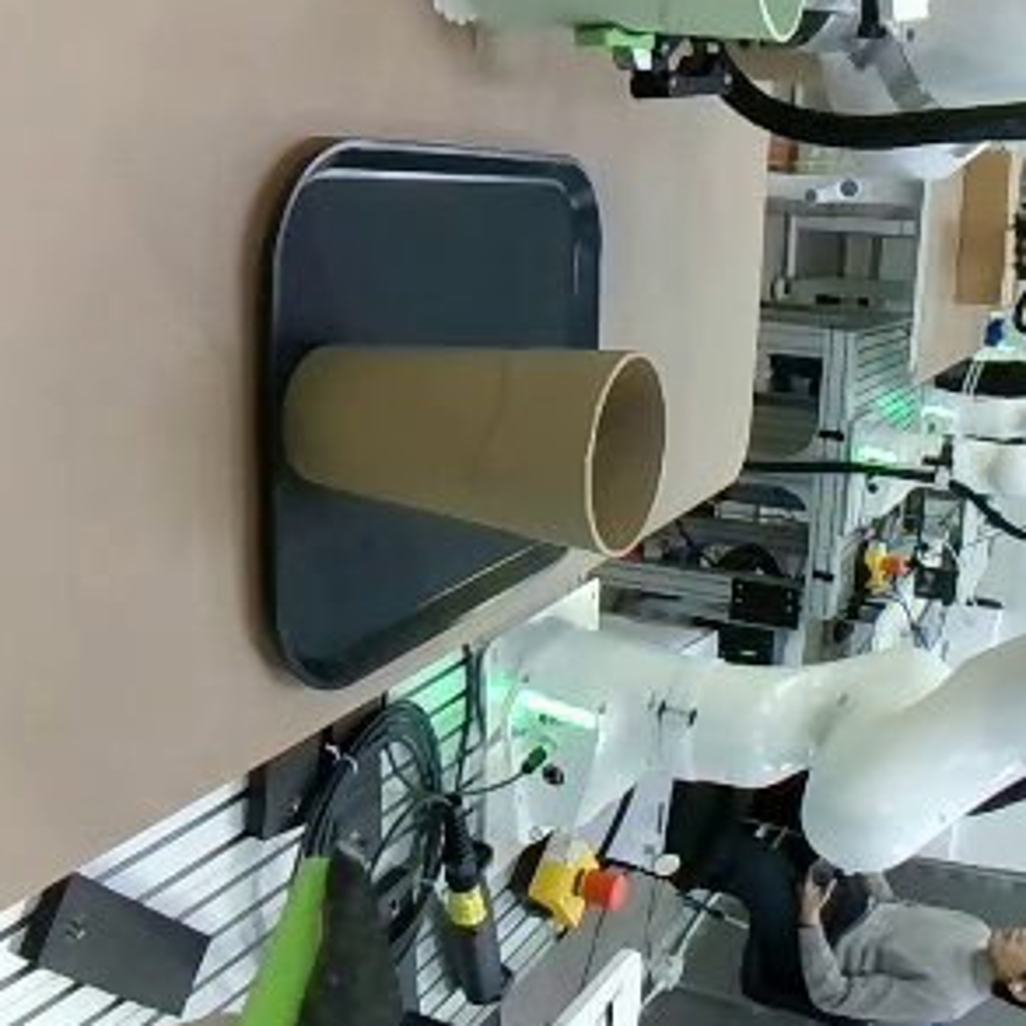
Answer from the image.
how wide is the tan cup at column 520, row 442, more than 6 inches? -> no
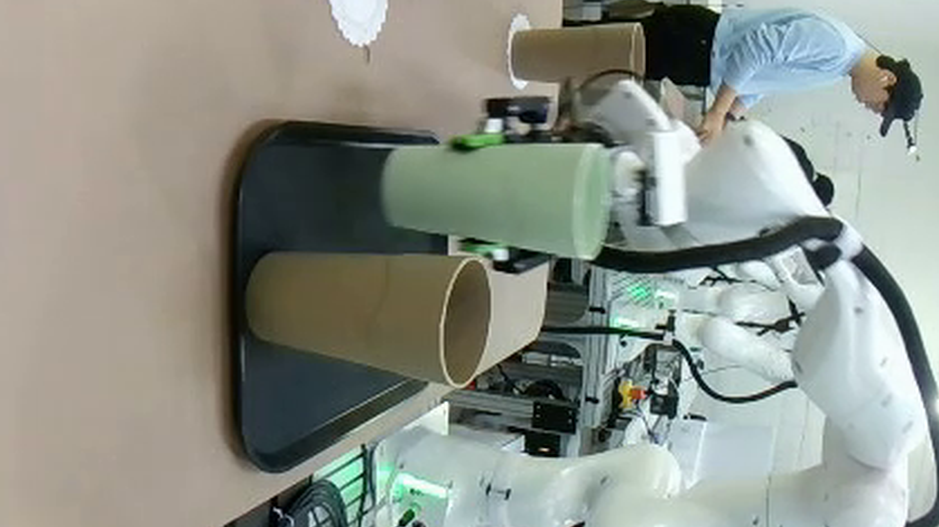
how wide is the green cup at column 536, row 198, more than 1.4 inches? -> yes
